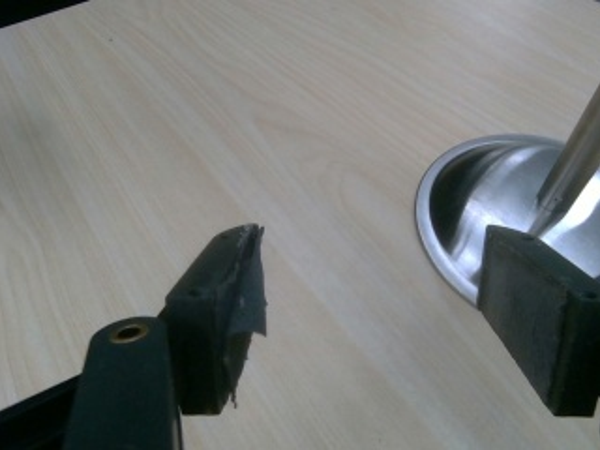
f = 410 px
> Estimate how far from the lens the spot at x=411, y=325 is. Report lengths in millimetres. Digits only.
203
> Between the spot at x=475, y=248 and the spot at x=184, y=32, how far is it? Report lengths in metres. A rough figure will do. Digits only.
0.32
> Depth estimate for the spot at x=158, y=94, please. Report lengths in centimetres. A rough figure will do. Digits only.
33
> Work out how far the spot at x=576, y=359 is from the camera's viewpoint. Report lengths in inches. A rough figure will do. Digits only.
3
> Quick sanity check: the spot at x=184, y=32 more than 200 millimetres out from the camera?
yes
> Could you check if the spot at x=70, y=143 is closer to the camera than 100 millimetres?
no
